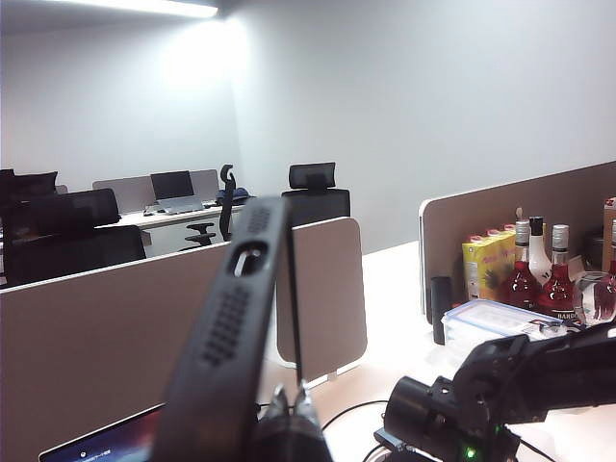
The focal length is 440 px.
The spot at (95, 250) — depth? Round it. 6 ft
which one is more distant the spot at (218, 122) or the spot at (76, 77) the spot at (218, 122)
distance the spot at (590, 136) and the spot at (95, 250)
Round it. 7 ft
Distance of the spot at (286, 118) from the lens? Round it. 14 ft
does the spot at (590, 136) exceed 4.5 ft in distance from the camera
True or false? true
Please tell me the depth of the spot at (406, 200) as seen from the camera. Round it. 10 ft
I'd like to know the distance between the spot at (218, 122) and the spot at (406, 200). Round it. 9 ft
